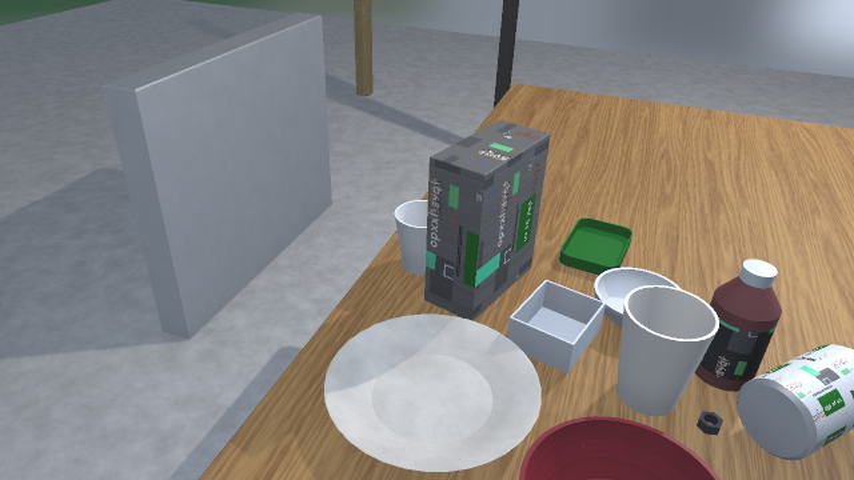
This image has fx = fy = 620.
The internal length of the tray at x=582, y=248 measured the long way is 4.4 inches.
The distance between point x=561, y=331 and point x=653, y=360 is 6.0 inches.
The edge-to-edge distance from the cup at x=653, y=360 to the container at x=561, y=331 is 1.6 inches.
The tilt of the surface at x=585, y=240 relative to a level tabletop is 0 degrees.
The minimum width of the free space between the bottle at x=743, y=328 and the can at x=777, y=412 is 0.7 inches.
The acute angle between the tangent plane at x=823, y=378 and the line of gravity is 81 degrees.
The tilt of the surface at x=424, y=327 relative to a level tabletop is 26 degrees.
